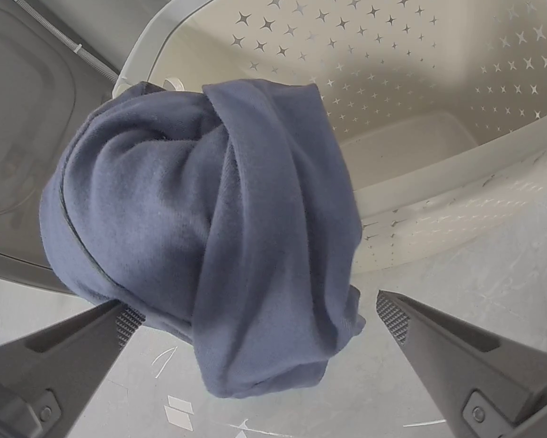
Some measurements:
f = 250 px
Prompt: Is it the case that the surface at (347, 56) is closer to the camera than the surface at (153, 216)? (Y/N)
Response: N

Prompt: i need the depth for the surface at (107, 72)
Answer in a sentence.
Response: Looking through the camera, the surface at (107, 72) is about 355 mm away.

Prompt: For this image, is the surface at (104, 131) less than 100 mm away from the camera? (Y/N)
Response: Y

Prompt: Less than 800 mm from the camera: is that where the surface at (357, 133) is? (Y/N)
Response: Y

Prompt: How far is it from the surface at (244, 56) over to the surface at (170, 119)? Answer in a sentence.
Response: distance from the surface at (244, 56) to the surface at (170, 119) is roughly 232 mm

